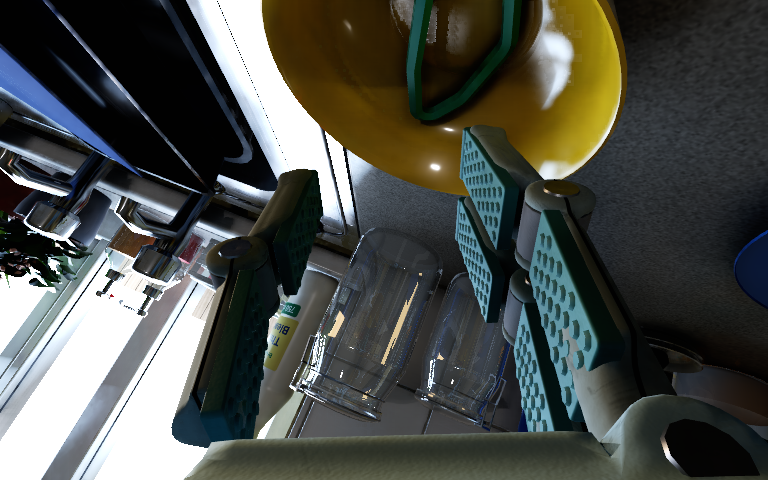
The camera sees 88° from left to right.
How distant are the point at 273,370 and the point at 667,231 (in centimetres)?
45.9

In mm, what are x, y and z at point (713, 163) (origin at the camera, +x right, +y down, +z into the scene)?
(176, -41, 211)

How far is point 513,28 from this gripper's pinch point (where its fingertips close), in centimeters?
10.7

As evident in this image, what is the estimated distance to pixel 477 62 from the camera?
0.204 metres

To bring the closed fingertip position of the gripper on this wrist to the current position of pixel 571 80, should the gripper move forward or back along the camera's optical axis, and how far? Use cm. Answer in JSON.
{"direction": "forward", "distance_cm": 4.6}

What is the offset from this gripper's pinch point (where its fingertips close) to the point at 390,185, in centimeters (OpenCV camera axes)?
(0.4, -4.3, 24.5)

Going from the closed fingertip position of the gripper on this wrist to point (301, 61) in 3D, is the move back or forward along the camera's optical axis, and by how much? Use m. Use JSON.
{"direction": "forward", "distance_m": 0.064}

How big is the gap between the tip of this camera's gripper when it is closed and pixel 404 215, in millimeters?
294

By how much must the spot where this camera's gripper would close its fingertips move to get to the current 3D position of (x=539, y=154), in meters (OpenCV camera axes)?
(0.074, -0.033, 0.064)

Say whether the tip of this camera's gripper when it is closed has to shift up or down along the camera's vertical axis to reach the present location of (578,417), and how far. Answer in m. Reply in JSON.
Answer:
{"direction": "down", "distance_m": 0.036}

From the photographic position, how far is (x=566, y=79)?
179 mm

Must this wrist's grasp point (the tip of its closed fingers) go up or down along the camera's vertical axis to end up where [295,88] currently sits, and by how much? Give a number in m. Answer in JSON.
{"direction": "up", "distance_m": 0.067}

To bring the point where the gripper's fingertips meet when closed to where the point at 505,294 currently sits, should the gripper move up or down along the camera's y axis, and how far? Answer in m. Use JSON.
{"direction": "down", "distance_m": 0.025}

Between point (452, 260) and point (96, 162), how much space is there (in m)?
0.537

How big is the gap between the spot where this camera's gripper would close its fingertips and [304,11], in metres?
0.112

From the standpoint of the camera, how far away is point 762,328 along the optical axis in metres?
0.341

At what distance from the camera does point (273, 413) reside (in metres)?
0.524

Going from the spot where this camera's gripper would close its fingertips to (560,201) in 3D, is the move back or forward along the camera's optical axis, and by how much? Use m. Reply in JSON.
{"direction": "back", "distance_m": 0.046}

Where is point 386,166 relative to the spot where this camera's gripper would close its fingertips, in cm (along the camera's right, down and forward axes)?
(-0.1, -3.4, 10.3)

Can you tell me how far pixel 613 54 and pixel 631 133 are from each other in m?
0.110
